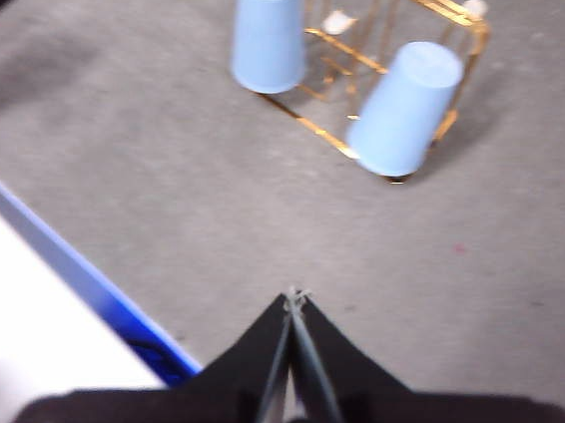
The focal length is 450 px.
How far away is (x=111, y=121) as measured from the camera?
0.524m

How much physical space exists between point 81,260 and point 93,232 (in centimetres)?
3.1

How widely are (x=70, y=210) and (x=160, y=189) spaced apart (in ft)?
0.300

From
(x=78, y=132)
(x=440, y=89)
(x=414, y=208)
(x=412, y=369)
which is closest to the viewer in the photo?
(x=440, y=89)

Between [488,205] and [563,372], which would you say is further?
[488,205]

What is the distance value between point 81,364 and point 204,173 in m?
0.220

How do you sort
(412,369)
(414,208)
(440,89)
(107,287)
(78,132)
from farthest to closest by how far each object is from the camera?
1. (78,132)
2. (414,208)
3. (107,287)
4. (412,369)
5. (440,89)

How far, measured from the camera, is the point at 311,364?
0.092m

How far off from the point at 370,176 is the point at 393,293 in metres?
0.135

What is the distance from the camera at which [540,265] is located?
1.489 feet

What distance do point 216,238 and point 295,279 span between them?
0.092 metres

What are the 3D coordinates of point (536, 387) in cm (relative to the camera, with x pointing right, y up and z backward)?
(23.2, -16.1, -40.3)

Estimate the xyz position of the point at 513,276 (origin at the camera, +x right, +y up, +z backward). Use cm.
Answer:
(23.3, -6.6, -44.8)

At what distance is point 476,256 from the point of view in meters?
0.457

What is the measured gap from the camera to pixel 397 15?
1.991 ft

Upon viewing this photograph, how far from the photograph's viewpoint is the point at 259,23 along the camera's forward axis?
42.7cm

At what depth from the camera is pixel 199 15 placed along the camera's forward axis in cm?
60.0

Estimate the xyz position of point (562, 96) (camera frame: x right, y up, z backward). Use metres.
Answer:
(0.346, 0.143, -0.551)

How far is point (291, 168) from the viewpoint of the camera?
501mm

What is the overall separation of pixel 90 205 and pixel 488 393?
0.428 metres

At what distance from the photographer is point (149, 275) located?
444 millimetres

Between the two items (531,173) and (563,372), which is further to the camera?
(531,173)

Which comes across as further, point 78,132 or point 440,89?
point 78,132
